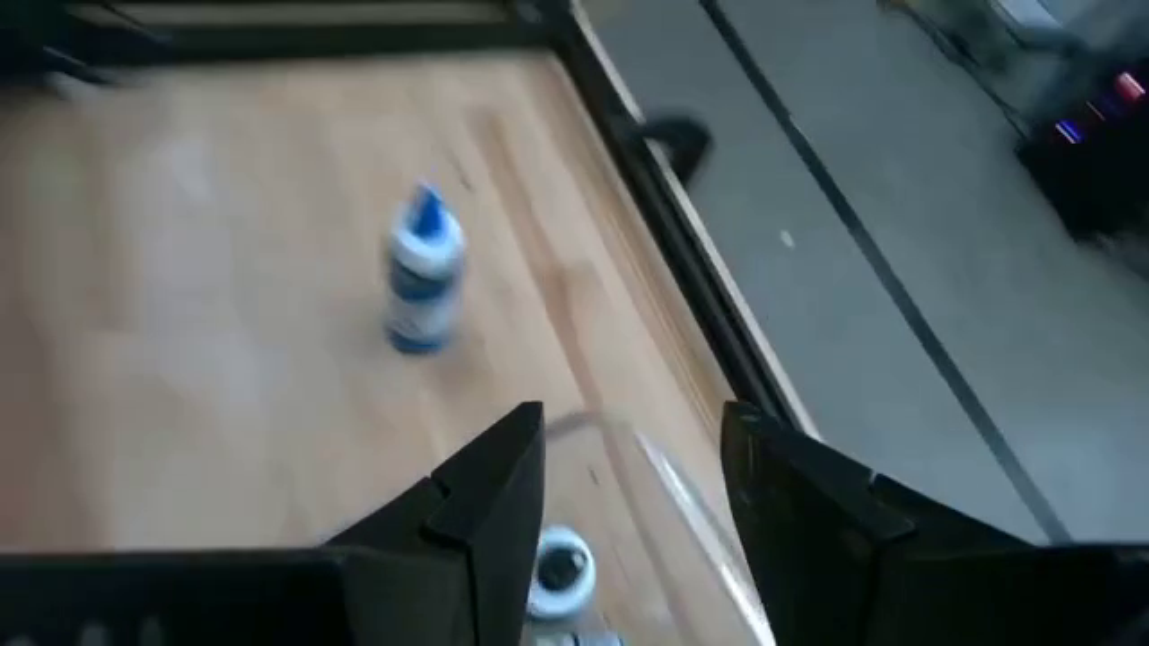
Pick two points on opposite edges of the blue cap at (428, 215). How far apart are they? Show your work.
True span ≈ 2.1 cm
Opposite edges: (428, 185), (428, 237)
Apparent span = 237 - 185 = 52 px
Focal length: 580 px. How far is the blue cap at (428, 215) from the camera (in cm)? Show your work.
Distance from the camera = focal length × true span / apparent span = 580 × 2.1 / 52 = 23.4 cm
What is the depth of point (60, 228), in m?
0.290
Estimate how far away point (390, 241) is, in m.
0.247
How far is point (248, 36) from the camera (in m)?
0.363
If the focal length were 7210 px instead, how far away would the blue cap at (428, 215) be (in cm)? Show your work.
Distance from the camera = focal length × true span / apparent span = 7210 × 2.1 / 52 = 291.2 cm
